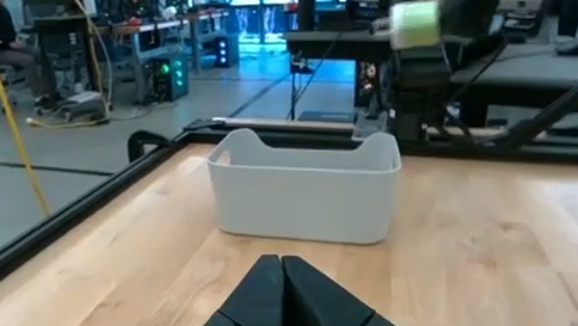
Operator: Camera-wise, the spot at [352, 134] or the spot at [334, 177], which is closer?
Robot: spot at [334, 177]
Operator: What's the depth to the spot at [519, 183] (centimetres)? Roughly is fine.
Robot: 63
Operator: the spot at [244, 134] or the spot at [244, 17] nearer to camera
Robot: spot at [244, 134]
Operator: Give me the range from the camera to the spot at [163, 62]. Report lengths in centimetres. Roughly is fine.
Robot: 440
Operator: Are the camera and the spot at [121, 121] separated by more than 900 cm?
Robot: no
